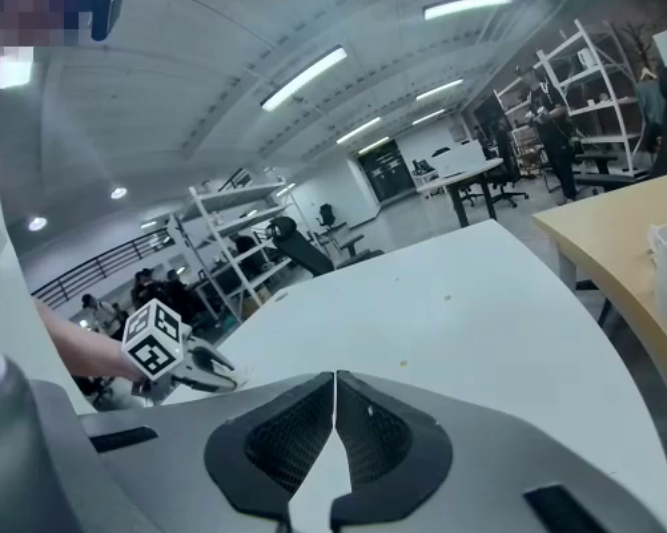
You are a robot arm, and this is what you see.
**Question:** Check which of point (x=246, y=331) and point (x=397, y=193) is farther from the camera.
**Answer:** point (x=397, y=193)

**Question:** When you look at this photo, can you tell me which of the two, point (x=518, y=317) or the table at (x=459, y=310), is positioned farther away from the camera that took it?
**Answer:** table at (x=459, y=310)

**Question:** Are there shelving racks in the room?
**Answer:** Yes, there are white shelving racks in the room.

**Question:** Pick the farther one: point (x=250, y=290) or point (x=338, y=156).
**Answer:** point (x=338, y=156)

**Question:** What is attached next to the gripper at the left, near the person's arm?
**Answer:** A white cube with black square markers

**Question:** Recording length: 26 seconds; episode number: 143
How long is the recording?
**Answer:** The recording is 26 seconds long.

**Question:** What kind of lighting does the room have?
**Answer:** Bright overhead ceiling lights

